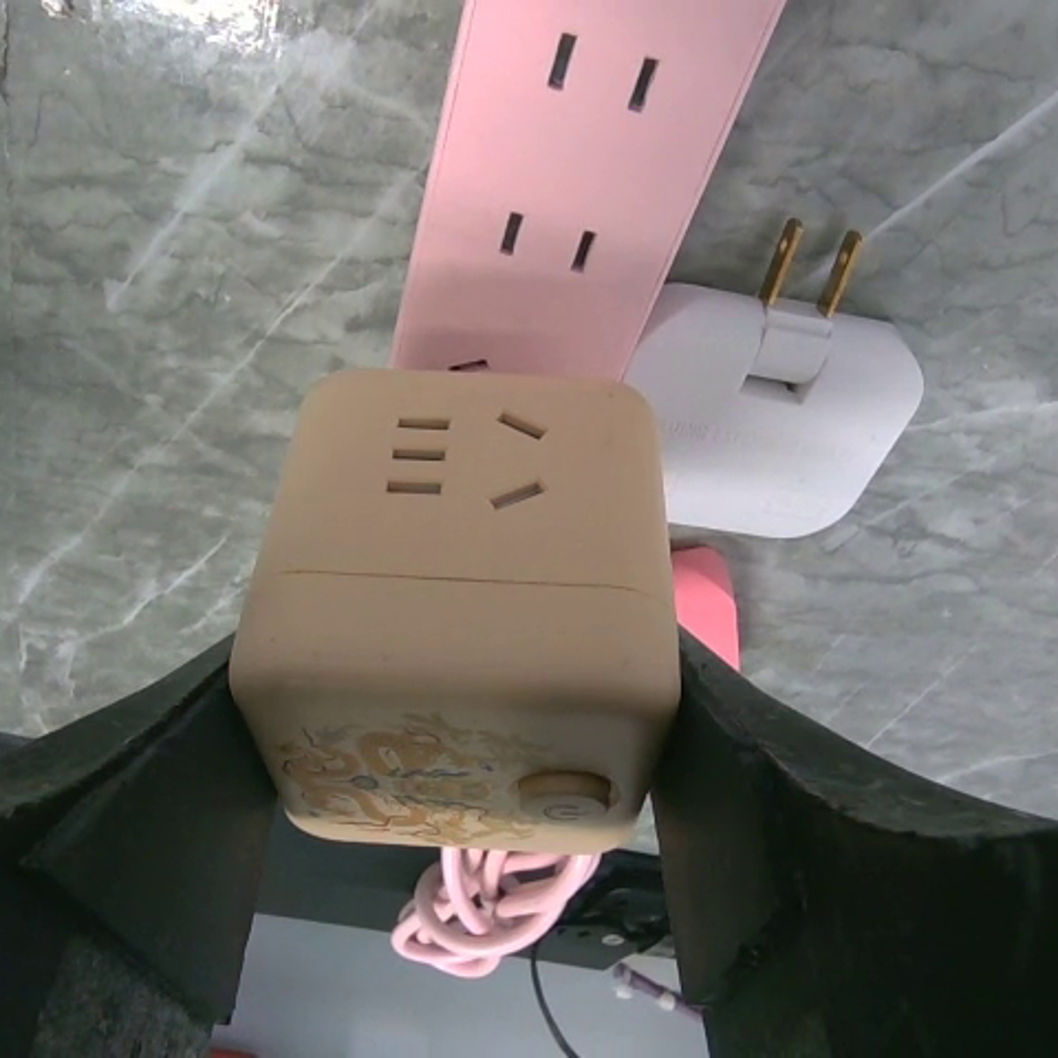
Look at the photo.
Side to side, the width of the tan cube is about 5 cm.
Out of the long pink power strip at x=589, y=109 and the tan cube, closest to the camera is the tan cube.
